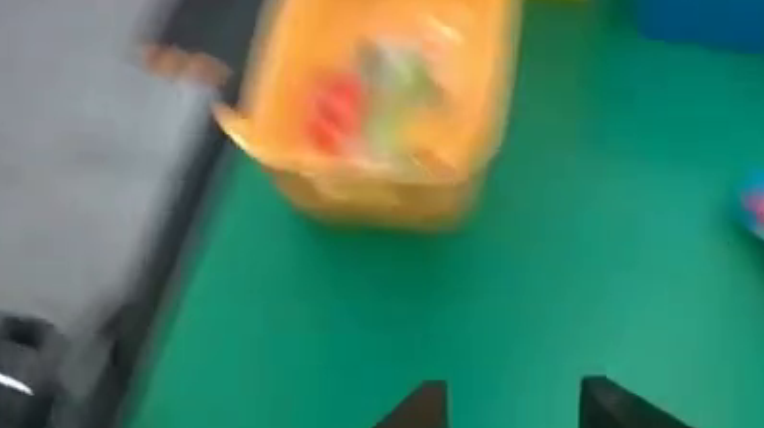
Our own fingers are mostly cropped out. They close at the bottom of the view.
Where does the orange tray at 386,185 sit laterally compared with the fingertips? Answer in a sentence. Laterally, the orange tray at 386,185 lies away from the gripper tips by 1.4 in to the left.
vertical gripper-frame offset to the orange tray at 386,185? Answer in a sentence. In end-effector coordinates, the vertical delta from the gripper's pointing axis to the orange tray at 386,185 is 0.6 in up.
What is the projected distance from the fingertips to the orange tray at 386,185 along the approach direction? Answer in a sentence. Only counting the approach direction, the orange tray at 386,185 is forward of the fingertip plane by 6.0 in.
